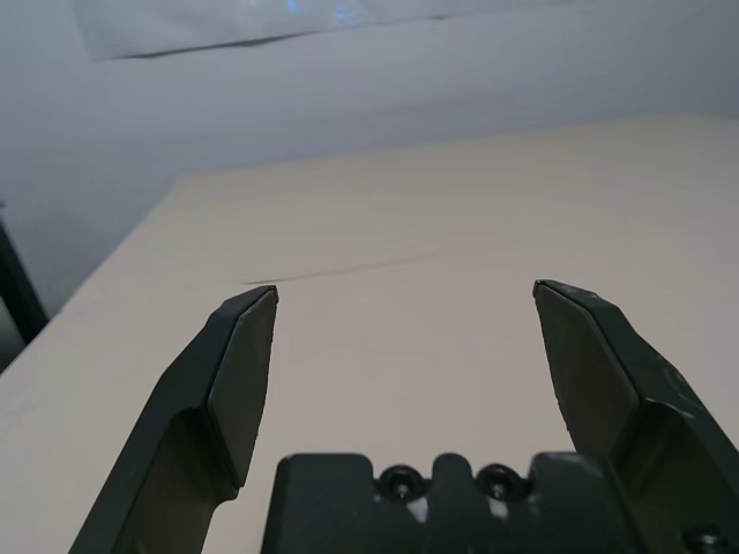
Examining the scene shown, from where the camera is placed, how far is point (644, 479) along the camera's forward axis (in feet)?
0.26

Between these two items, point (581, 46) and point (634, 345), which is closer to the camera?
point (634, 345)

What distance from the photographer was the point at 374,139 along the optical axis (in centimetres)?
100.0

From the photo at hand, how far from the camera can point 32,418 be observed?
11.33 inches

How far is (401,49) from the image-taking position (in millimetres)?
923

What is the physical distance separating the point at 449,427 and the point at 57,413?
248mm

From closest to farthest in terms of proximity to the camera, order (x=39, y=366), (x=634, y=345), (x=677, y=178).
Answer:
1. (x=634, y=345)
2. (x=39, y=366)
3. (x=677, y=178)

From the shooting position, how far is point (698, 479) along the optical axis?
0.222 feet

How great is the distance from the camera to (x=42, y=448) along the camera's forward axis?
0.27 meters

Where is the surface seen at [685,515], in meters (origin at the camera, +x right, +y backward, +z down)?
(0.049, -0.070, 0.037)

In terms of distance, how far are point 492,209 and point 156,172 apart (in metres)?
0.82

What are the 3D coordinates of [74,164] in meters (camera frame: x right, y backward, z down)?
(-0.660, -1.020, -0.250)

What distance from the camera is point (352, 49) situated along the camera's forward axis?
922 mm

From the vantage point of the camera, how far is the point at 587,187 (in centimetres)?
55.7

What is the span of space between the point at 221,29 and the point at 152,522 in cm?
101.8

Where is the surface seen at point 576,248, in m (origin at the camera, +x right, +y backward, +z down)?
(0.194, -0.422, -0.025)

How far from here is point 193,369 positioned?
3.29 inches

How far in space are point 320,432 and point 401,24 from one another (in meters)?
0.88

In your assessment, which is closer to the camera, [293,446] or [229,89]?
[293,446]

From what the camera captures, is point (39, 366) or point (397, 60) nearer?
point (39, 366)

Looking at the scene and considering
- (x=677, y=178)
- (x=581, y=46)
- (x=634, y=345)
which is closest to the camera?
(x=634, y=345)

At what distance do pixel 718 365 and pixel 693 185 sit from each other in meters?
0.35

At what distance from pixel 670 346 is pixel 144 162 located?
1053 mm
